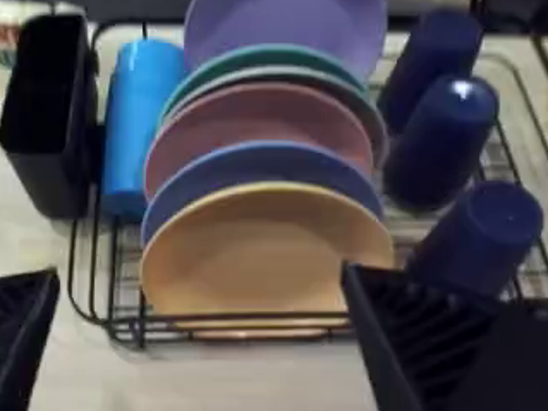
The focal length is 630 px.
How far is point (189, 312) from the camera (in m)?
0.482
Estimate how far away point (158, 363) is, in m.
0.498
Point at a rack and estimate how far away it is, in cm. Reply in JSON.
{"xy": [533, 159], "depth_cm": 59.9}
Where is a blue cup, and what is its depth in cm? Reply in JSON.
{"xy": [152, 66], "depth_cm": 54.5}
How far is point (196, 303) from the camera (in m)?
0.482
